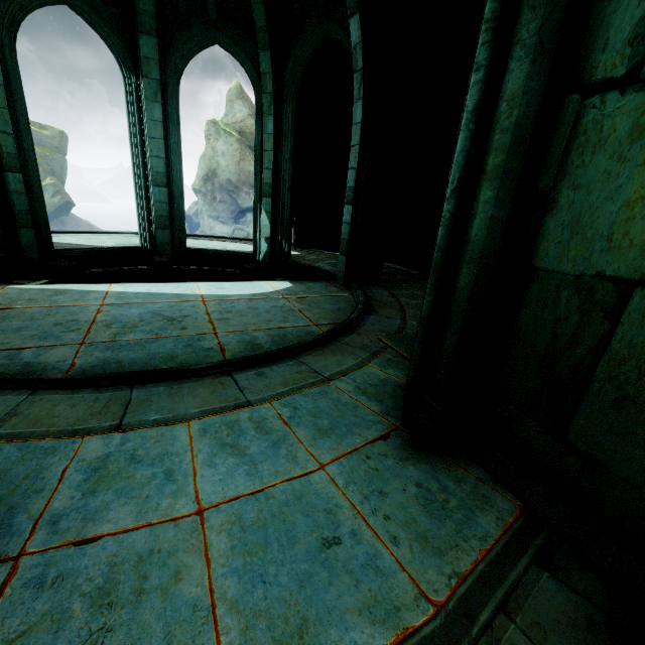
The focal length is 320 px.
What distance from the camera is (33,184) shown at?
308 inches

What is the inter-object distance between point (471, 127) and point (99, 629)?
3.54 metres

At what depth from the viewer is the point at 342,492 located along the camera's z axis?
7.39 ft

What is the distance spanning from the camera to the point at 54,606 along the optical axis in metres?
1.51

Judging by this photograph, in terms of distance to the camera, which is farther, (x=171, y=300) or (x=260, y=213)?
(x=260, y=213)

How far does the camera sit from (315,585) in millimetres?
1692

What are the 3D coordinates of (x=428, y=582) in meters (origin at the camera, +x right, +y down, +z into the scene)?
(0.58, 1.41, 1.76)

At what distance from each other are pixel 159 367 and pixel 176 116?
28.7ft

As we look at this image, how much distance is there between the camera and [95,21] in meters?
7.81

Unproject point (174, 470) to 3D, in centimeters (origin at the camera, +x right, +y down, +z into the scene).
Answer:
(-105, 105, 230)

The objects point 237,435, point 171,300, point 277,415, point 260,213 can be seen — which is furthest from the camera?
point 260,213

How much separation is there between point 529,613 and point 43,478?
9.81 feet

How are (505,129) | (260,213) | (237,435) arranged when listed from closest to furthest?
(505,129) < (237,435) < (260,213)

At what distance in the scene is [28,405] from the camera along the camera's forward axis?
9.16 ft

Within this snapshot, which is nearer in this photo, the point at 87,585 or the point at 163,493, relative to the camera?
the point at 87,585

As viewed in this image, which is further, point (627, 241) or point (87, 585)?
point (627, 241)

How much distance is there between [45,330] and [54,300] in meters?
1.37

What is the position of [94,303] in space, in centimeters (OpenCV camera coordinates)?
(-384, -31, 542)

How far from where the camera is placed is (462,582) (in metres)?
1.77

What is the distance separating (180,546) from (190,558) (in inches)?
3.9

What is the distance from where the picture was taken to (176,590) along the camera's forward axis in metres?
1.61

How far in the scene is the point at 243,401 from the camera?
3.13 metres

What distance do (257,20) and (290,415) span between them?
956 centimetres
